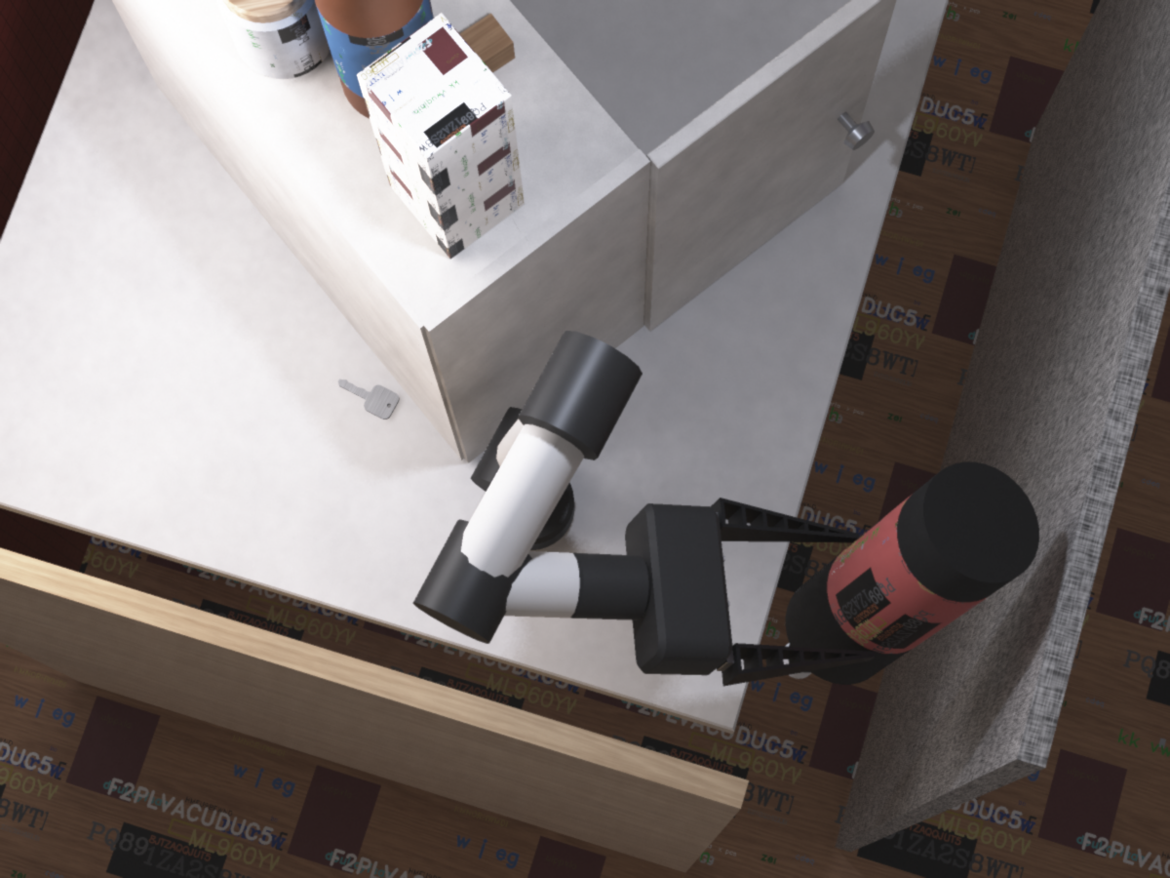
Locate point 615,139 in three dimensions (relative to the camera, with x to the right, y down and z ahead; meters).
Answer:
(0.022, -0.219, 1.557)

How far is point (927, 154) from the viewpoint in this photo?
285.1 cm

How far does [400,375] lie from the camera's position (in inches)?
74.31

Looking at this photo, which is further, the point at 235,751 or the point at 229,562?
the point at 235,751

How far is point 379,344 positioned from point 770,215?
1.204 ft

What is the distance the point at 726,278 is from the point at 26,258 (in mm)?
652

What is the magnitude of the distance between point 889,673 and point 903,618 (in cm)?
111.9

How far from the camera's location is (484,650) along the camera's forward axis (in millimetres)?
1894

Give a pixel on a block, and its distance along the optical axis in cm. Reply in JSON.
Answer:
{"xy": [489, 42], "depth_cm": 154.6}

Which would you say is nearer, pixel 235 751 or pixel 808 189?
pixel 808 189

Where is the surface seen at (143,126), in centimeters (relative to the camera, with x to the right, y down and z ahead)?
(-41.7, -29.6, 201.5)

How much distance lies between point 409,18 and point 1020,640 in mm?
640

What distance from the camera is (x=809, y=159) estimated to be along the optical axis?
1.831 meters

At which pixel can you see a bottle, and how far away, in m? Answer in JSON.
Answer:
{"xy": [916, 570], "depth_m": 1.450}

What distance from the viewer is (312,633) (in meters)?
2.712

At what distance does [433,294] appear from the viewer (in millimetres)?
1531

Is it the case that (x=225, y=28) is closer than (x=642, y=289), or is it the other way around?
(x=225, y=28)

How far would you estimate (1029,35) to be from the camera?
9.480 ft

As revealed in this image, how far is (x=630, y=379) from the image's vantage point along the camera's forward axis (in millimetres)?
1415
